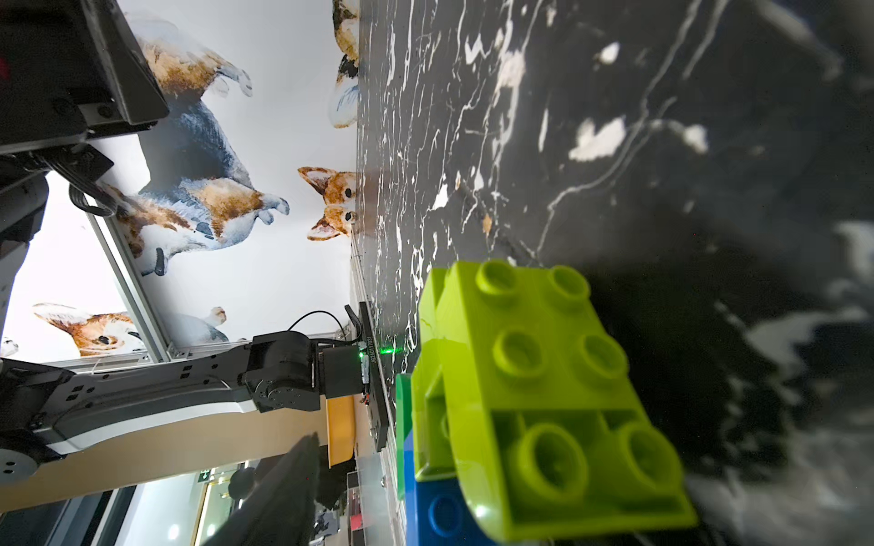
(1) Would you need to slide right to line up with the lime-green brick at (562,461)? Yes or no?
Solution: Yes
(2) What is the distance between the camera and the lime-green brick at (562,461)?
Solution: About 1.7 inches
